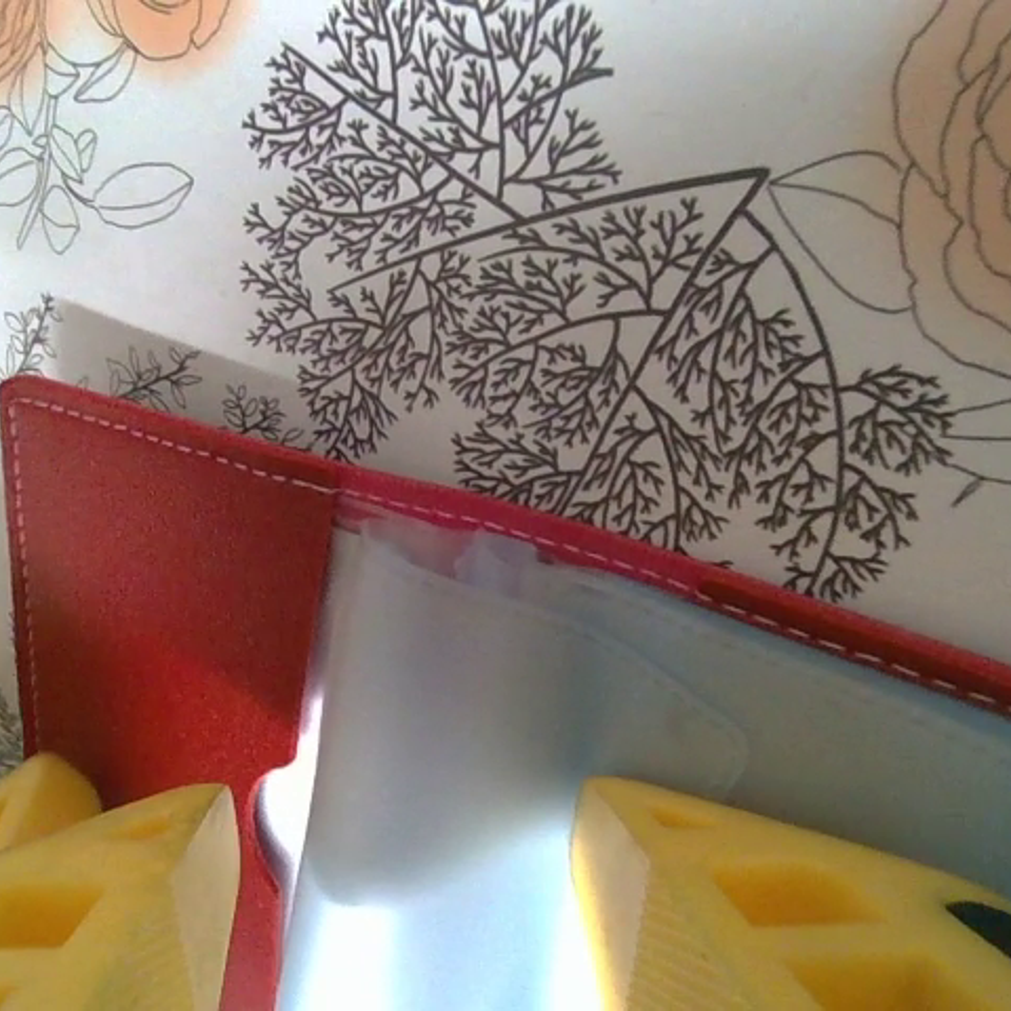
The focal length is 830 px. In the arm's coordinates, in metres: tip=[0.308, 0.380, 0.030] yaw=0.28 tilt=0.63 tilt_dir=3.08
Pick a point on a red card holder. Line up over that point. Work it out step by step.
Red card holder: pixel (171, 538)
Where the gripper would land: (445, 786)
Offset right in the image ≈ -0.042 m
Offset up in the image ≈ 0.025 m
Image right, in the arm's axes = (cos(yaw), sin(yaw)) = (cos(0.28), sin(0.28)) = (0.961, 0.276)
Image up, in the arm's axes = (-sin(yaw), cos(yaw)) = (-0.276, 0.961)
Move = offset right × image right + offset up × image up = -0.042 × (0.961, 0.276) + 0.025 × (-0.276, 0.961) = (-0.047, 0.012) m
Goal = tip + move = (0.308, 0.380) + (-0.047, 0.012) = (0.261, 0.392) m
Distance to move = √((-0.047)² + 0.012²) = 0.049 m
Lined up already (within 0.02 m)? 0.049 ≥ 0.02, so no
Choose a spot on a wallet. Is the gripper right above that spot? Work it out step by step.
Wallet: pixel (401, 662)
Where the gripper would land: (445, 786)
Offset right in the image ≈ -0.005 m
Offset up in the image ≈ 0.015 m
Image right, in the arm's axes = (cos(yaw), sin(yaw)) = (cos(0.28), sin(0.28)) = (0.961, 0.276)
Image up, in the arm's axes = (-sin(yaw), cos(yaw)) = (-0.276, 0.961)
Move = offset right × image right + offset up × image up = -0.005 × (0.961, 0.276) + 0.015 × (-0.276, 0.961) = (-0.009, 0.013) m
Goal = tip + move = (0.308, 0.380) + (-0.009, 0.013) = (0.299, 0.393) m
Distance to move = √((-0.009)² + 0.013²) = 0.016 m
Lined up (within 0.02 m)? 0.016 < 0.02, so yes
